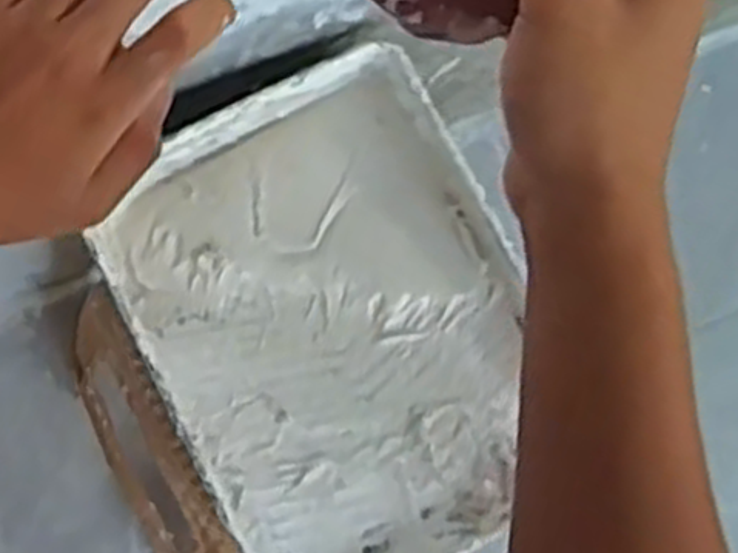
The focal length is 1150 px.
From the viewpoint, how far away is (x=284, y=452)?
2.746 ft

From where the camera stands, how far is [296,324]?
86.2cm

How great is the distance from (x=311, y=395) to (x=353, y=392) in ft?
0.099

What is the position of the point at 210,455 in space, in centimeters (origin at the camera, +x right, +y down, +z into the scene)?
(-11.4, 12.8, 82.6)

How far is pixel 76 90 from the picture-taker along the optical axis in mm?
393

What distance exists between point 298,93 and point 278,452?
0.860ft

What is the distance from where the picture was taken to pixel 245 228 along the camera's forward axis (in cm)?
86.8

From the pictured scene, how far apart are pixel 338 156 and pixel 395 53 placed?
8.9 centimetres

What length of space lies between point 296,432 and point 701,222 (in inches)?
30.95

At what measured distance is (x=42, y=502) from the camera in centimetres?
125.1

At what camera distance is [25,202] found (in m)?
0.397

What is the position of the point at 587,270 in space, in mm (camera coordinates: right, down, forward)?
(65, -2, 367)

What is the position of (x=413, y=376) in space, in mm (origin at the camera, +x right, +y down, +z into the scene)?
(30, 72, 864)

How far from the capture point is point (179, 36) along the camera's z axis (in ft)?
1.278

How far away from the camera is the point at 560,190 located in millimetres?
370

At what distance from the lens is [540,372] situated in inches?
15.18

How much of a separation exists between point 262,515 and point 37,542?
0.520 meters
